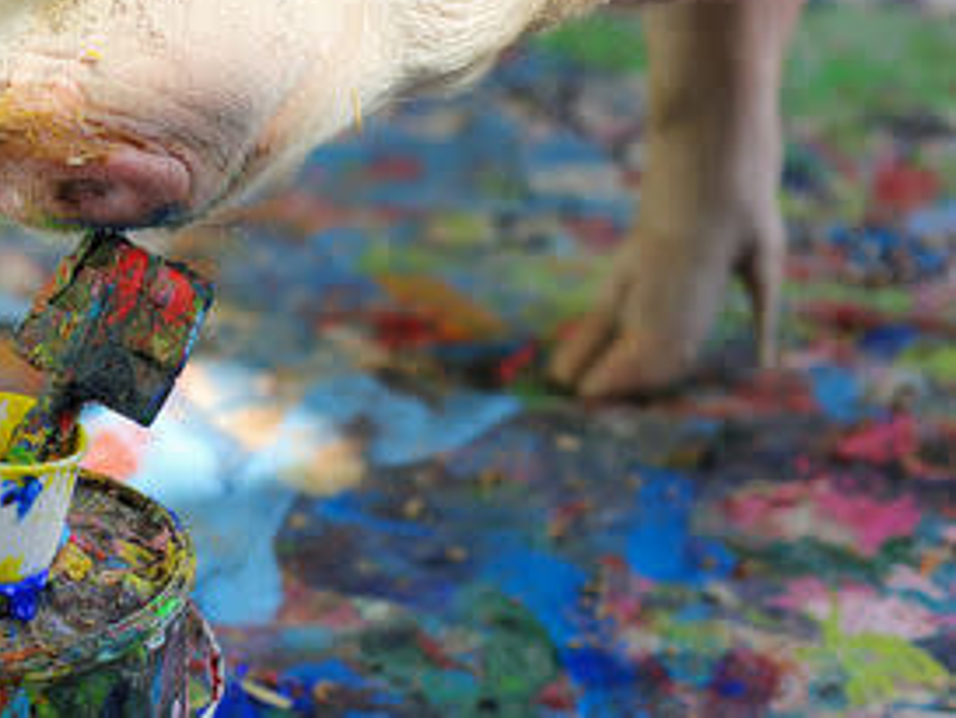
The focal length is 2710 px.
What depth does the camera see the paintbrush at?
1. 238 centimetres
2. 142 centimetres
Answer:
2.
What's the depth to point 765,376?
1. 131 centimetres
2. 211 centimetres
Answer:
2.
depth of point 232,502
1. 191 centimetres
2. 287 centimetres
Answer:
1.
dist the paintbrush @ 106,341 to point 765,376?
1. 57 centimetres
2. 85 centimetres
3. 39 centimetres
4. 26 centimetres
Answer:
2.
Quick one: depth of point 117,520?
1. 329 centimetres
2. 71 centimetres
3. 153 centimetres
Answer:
3.
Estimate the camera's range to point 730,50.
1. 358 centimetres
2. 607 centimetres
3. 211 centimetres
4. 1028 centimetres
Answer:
3.
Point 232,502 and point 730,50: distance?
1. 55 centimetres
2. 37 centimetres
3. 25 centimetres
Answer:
1.
